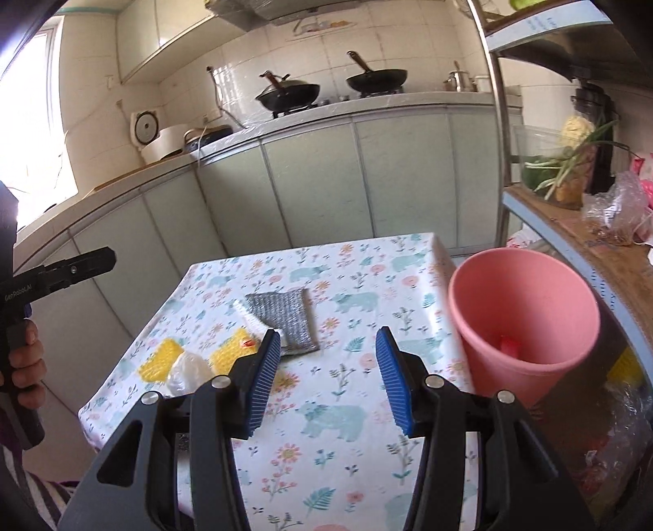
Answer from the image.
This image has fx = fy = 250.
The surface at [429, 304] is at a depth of 0.29 meters.
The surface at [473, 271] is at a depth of 0.33 meters.
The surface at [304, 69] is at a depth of 1.19 meters.
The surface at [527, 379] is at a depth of 0.17 meters.
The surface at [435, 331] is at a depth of 0.25 meters.
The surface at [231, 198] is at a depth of 1.12 meters.
